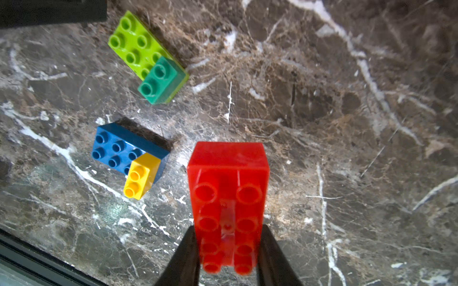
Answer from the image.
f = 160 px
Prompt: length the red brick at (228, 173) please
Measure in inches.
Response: about 2.5 in

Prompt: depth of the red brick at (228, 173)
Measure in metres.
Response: about 0.063 m

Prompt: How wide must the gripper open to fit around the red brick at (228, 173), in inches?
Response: about 1.2 in

